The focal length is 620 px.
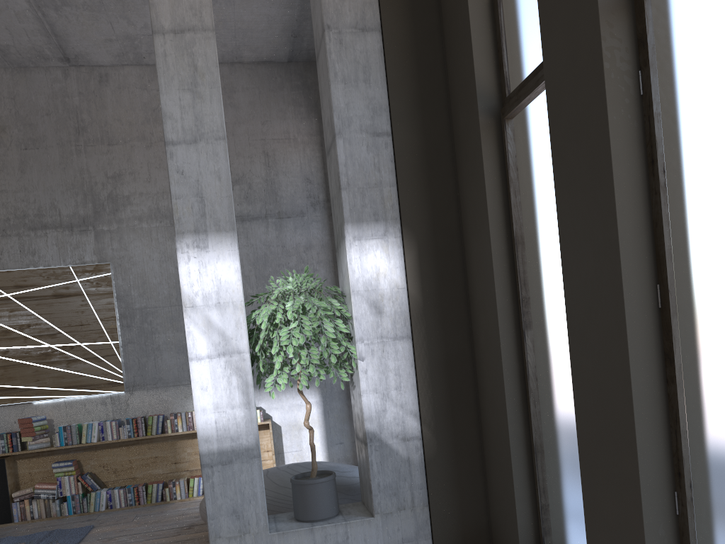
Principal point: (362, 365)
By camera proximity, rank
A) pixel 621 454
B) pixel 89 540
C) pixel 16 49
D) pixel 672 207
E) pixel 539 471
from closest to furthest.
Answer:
pixel 672 207 → pixel 621 454 → pixel 539 471 → pixel 89 540 → pixel 16 49

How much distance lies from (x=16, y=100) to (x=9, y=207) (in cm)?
121

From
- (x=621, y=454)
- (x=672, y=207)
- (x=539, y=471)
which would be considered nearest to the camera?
(x=672, y=207)

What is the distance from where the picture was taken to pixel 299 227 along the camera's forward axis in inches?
302

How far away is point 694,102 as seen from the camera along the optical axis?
2418 millimetres

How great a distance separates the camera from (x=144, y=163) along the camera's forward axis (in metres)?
7.33

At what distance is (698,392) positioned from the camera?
257cm

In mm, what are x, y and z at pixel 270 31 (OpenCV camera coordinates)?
(-1011, -3683, 6847)

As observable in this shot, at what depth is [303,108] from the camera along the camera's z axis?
7.65 metres

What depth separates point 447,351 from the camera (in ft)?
14.7

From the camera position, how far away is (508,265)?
158 inches

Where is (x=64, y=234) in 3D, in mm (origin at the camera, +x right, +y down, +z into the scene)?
(-3451, -1512, 7180)

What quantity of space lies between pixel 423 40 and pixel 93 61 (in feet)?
15.1

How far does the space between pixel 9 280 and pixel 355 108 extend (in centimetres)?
487

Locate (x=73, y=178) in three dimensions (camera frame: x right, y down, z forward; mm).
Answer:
(-3349, -2161, 7188)

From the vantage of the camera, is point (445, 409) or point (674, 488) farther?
point (445, 409)

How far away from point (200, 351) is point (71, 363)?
3.77 metres

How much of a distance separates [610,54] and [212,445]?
10.5 ft

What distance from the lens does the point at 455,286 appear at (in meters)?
4.48

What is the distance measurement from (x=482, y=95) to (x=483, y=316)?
142 cm

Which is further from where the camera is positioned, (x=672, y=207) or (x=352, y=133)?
(x=352, y=133)

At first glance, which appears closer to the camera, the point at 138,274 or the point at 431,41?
the point at 431,41

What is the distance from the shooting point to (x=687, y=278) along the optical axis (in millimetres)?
2563
